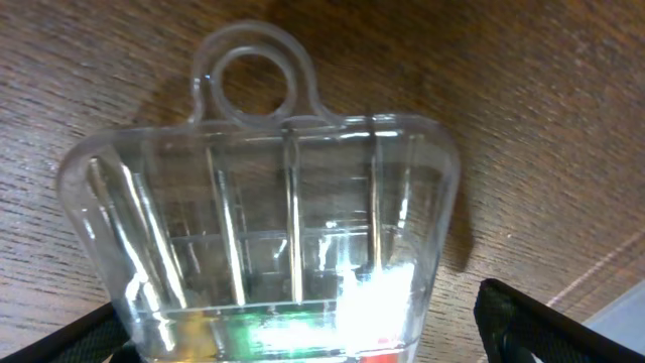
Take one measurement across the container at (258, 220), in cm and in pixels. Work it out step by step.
Real size ≈ 9.7 cm
Edge pixels: (57, 192), (455, 192)
Apparent size = 455 - 57 = 398 px
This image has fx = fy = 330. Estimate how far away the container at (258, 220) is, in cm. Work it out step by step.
Distance = focal length * real size / apparent size = 330 * 9.7 / 398 = 8.0 cm
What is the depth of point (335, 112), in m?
0.072
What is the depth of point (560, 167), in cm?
8.3
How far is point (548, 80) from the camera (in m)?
0.071
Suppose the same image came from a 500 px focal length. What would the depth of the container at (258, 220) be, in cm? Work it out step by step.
Distance = focal length * real size / apparent size = 500 * 9.7 / 398 = 12.2 cm
